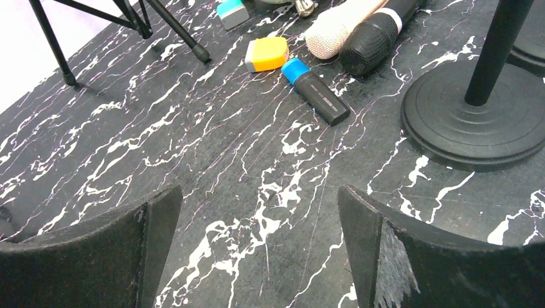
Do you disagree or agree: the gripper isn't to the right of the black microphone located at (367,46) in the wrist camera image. Agree
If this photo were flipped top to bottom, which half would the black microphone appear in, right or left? Right
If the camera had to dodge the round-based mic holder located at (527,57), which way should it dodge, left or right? Left
